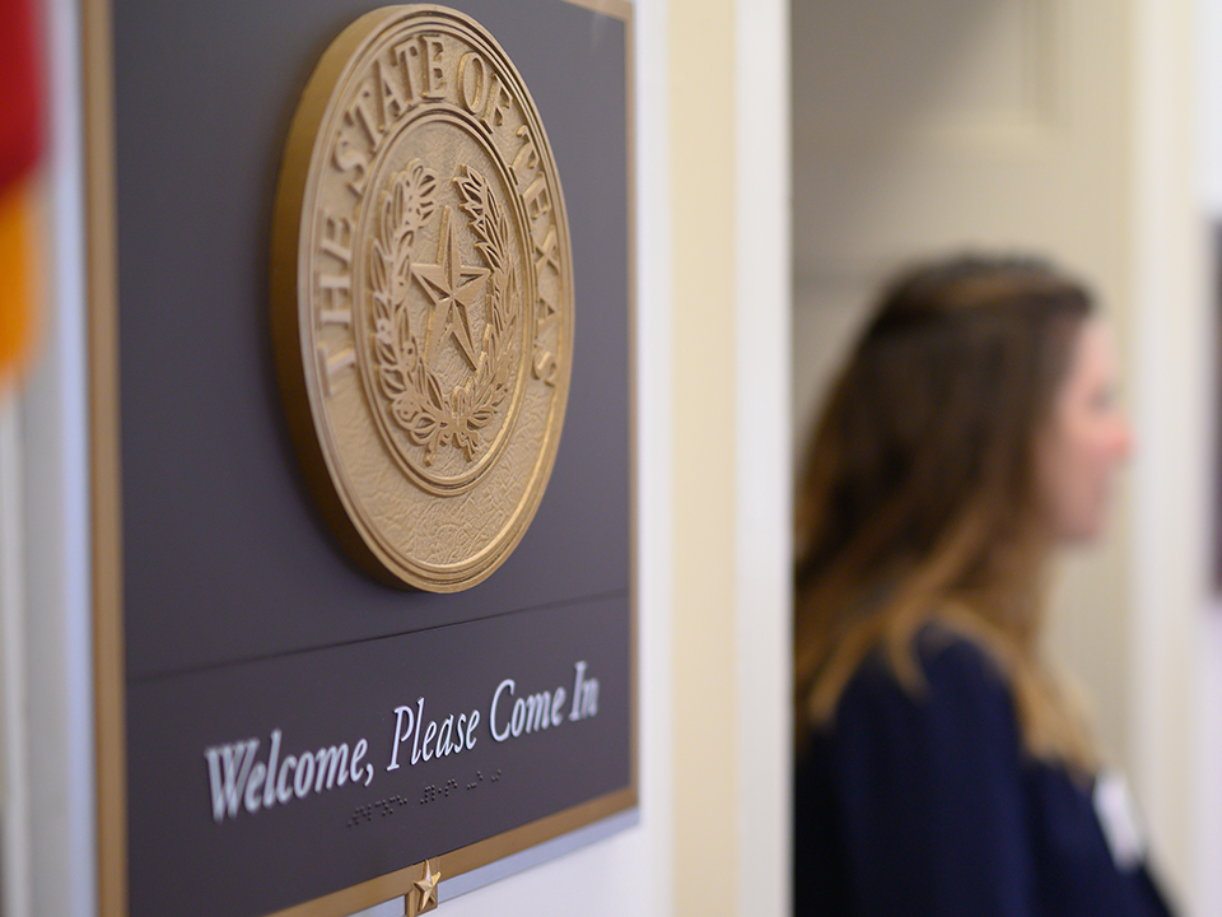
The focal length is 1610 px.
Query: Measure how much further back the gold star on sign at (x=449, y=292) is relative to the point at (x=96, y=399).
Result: 10.8 centimeters
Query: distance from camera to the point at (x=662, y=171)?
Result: 81.5 centimeters
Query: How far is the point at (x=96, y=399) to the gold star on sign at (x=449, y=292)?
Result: 14.7 centimeters
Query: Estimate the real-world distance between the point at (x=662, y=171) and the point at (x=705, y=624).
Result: 23.2 centimeters
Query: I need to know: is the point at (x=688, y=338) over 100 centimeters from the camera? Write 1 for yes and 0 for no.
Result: 0
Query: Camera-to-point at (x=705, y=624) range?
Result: 82.5 centimeters
